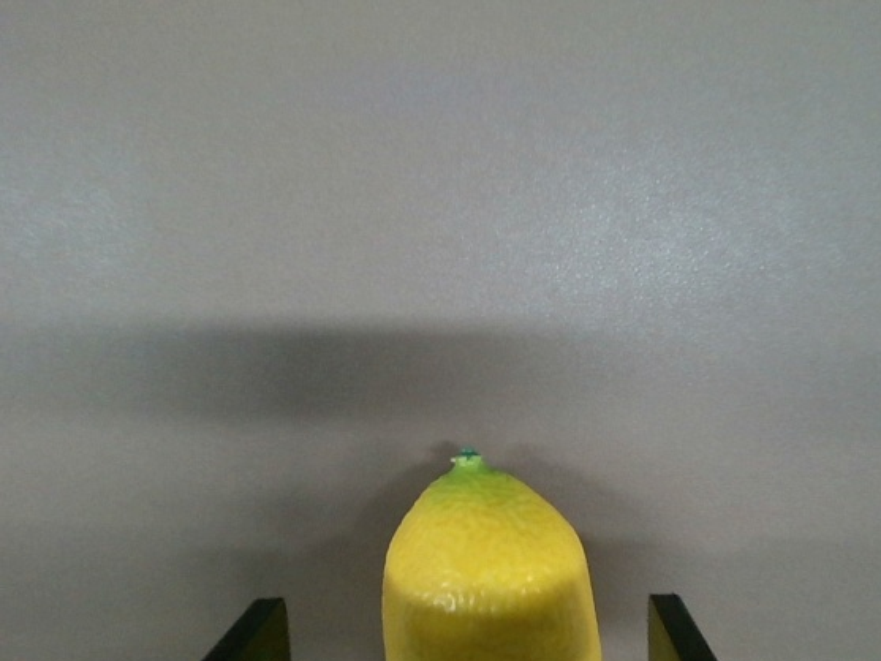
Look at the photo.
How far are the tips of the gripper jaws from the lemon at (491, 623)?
about 14 mm
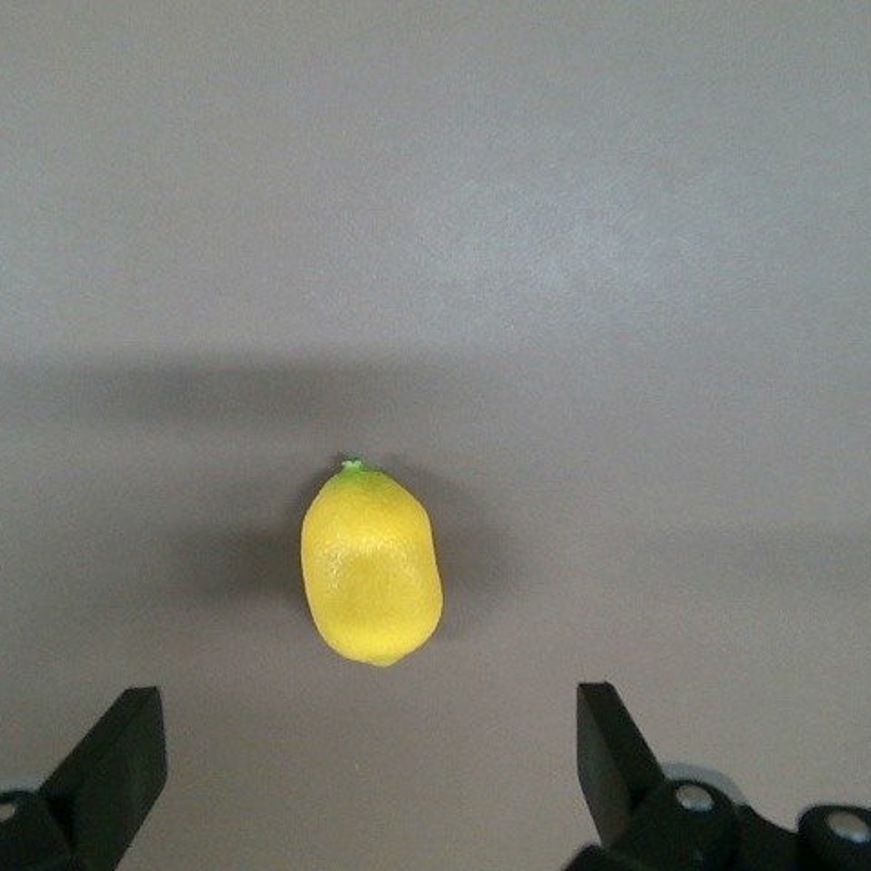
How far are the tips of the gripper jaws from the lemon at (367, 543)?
about 131 mm
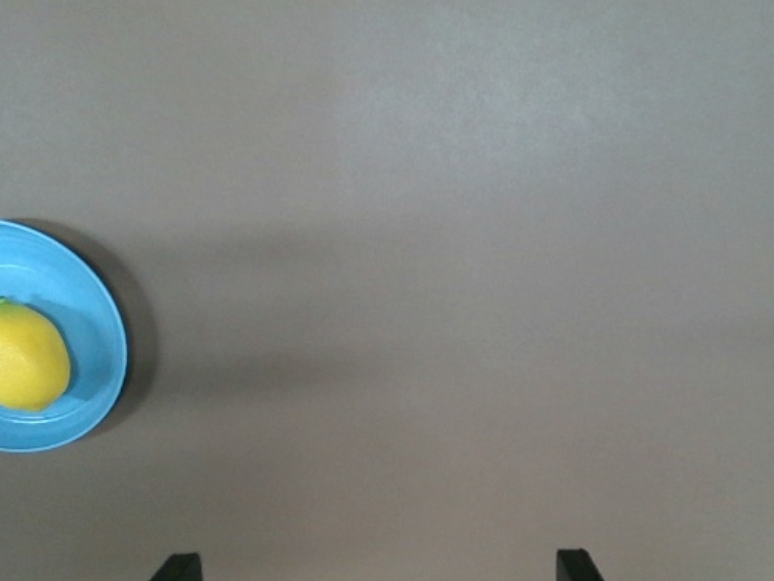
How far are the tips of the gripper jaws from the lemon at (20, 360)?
about 419 mm
